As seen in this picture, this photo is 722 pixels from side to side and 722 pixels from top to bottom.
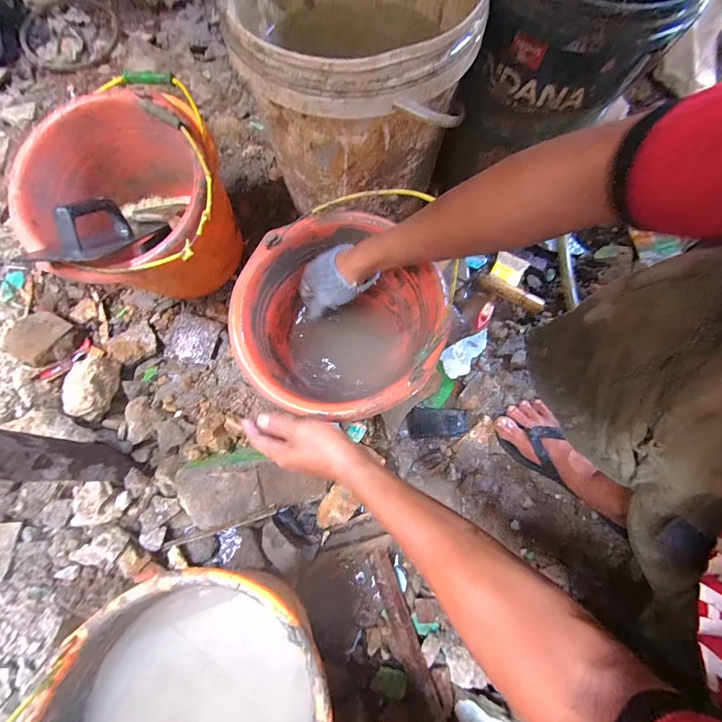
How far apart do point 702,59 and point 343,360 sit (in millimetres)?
1018

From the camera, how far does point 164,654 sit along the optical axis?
423 millimetres

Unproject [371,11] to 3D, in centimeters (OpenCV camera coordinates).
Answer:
(1.6, -55.1, 56.2)

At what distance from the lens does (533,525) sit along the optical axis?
21.96 inches

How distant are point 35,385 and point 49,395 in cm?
3.0

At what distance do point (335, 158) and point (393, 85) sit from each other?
0.408ft

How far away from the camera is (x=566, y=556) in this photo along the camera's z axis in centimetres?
54.1

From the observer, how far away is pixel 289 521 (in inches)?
23.26

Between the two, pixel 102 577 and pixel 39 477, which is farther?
pixel 102 577

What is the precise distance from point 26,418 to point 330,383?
0.503 meters

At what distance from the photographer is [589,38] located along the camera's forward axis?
434 millimetres

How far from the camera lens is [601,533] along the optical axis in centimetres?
55.2

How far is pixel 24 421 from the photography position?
0.581 metres

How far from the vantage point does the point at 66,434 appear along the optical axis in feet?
1.877

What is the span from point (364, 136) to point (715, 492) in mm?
487

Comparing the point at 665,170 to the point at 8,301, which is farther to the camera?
the point at 8,301

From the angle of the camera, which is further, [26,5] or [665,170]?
[26,5]

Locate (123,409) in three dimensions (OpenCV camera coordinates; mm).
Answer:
(-453, 92, 681)

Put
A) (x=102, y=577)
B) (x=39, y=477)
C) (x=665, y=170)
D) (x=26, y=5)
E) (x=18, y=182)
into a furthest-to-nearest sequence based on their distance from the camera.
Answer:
1. (x=26, y=5)
2. (x=102, y=577)
3. (x=18, y=182)
4. (x=39, y=477)
5. (x=665, y=170)

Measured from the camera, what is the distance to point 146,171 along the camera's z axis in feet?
2.094

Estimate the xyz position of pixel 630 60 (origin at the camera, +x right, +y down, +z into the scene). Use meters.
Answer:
(0.353, -0.393, 0.467)

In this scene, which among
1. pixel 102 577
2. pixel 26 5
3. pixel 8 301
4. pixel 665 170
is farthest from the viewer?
pixel 26 5

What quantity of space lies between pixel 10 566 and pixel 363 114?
33.00 inches
